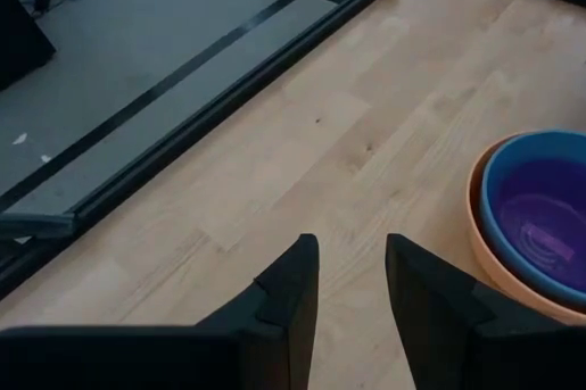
How much further along its pointing direction must the tool tip go to reach the level of the orange bowl at pixel 489,266? 14.7cm.
How much further along its pointing direction must the tool tip go to reach the level of the purple bowl at pixel 558,213? 22.3cm.
How much further along its pointing direction must the tool tip go to reach the level of the blue bowl at pixel 523,164? 23.1cm.
